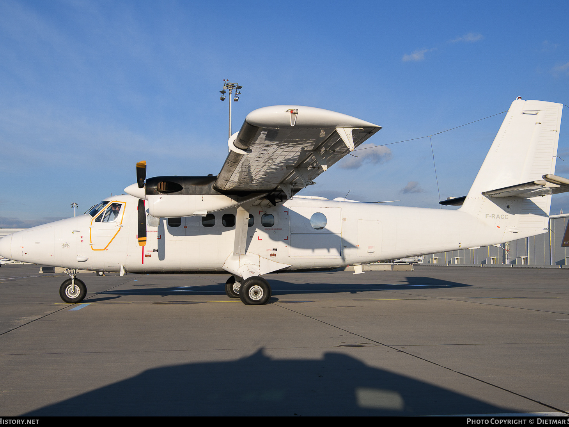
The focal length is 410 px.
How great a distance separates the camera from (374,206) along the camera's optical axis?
1265 cm

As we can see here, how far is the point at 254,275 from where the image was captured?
36.9 ft

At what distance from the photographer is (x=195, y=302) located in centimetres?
1160

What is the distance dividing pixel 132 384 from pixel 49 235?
335 inches

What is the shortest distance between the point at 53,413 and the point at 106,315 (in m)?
6.09

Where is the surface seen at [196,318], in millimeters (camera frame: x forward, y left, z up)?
(8579, 1834, -2189)

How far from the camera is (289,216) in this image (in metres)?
12.0

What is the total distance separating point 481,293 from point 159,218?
1141 centimetres

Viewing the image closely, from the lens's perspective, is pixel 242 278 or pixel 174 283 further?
pixel 174 283

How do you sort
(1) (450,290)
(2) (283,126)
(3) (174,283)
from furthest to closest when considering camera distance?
(3) (174,283) > (1) (450,290) > (2) (283,126)

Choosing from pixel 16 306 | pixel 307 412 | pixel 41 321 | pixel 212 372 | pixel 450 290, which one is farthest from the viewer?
pixel 450 290

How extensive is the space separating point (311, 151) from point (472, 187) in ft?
24.2

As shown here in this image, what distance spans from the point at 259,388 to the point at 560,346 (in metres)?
4.57

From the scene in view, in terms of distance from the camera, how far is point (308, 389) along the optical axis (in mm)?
3939

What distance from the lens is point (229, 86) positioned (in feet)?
68.7

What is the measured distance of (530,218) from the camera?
12695mm

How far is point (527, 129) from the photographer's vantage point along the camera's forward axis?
1257cm

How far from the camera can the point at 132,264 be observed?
447 inches

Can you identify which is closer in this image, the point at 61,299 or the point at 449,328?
the point at 449,328

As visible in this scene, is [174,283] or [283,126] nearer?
[283,126]

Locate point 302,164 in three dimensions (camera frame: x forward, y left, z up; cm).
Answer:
(891, -39, 108)

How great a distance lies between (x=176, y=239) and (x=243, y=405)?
8.46 m

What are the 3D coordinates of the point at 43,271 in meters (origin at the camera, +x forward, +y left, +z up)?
(33.24, 19.38, -4.68)
